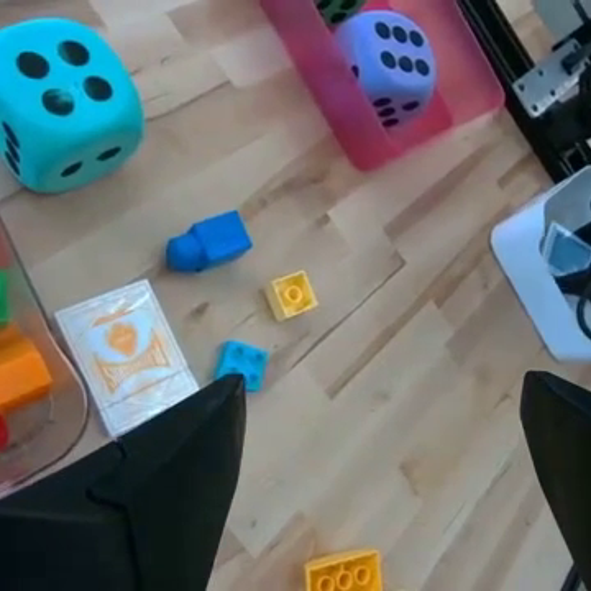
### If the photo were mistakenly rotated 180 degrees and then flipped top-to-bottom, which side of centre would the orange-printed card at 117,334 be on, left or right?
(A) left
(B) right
B

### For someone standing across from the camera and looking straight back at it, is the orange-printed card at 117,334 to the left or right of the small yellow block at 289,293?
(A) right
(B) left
A

